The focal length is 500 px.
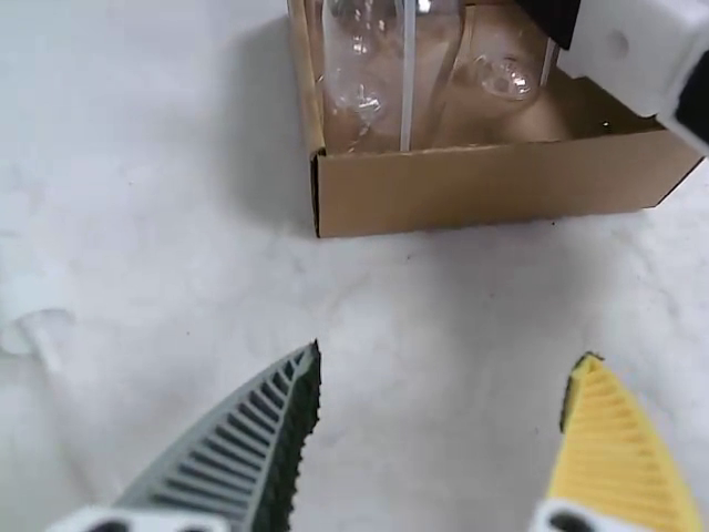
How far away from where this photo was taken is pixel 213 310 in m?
0.18

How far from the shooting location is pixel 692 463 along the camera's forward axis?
0.17 m

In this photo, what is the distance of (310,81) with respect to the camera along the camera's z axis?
0.17 meters

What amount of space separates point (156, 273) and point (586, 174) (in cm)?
16.8

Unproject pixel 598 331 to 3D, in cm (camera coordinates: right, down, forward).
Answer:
(9.2, 2.4, 19.1)

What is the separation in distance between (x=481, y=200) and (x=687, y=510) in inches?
5.26

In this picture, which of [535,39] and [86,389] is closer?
[86,389]

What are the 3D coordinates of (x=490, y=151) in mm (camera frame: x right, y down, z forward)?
(46, -40, 170)

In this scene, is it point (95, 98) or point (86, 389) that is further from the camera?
point (95, 98)

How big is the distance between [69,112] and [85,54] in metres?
0.04

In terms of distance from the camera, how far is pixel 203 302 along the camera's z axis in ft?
0.61

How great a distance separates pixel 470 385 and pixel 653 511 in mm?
99

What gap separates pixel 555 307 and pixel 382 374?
0.242 ft

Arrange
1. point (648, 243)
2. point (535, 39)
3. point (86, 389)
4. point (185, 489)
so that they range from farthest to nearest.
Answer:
point (535, 39)
point (648, 243)
point (86, 389)
point (185, 489)

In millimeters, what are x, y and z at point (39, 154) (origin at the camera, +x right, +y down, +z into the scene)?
(-136, -49, 216)

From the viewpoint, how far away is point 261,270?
0.20m

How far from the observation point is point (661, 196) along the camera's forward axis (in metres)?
0.21

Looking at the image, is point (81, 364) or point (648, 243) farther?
point (648, 243)

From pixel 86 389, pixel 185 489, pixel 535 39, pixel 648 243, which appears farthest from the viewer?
pixel 535 39

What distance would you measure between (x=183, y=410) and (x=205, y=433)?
8.2cm

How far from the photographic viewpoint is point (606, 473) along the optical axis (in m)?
0.09

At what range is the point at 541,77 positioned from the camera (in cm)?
25.5

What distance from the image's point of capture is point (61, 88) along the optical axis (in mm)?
236
